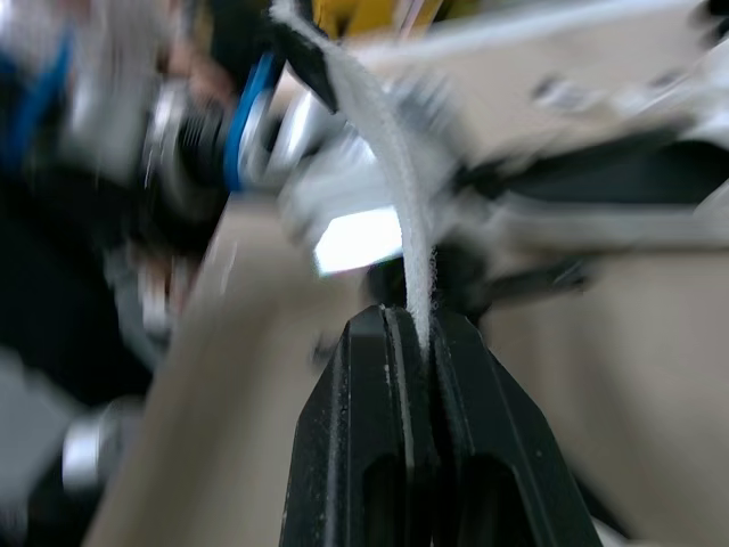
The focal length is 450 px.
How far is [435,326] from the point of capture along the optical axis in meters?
0.075

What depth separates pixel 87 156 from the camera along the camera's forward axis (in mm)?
252

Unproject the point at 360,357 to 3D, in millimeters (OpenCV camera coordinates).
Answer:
(-1, 12, 67)

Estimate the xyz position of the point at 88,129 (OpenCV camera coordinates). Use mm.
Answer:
(-154, -83, 244)

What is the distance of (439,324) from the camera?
2.98 inches

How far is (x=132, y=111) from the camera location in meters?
0.250

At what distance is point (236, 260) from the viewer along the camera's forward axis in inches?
13.95

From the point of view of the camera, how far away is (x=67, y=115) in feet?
0.786

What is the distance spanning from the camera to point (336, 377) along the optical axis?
0.221ft

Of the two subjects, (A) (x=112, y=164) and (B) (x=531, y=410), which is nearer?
(B) (x=531, y=410)

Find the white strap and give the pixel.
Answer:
[393, 160]

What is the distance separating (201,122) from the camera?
0.249 metres

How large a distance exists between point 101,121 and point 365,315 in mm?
241

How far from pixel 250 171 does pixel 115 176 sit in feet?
0.290

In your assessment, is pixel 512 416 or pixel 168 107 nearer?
pixel 512 416
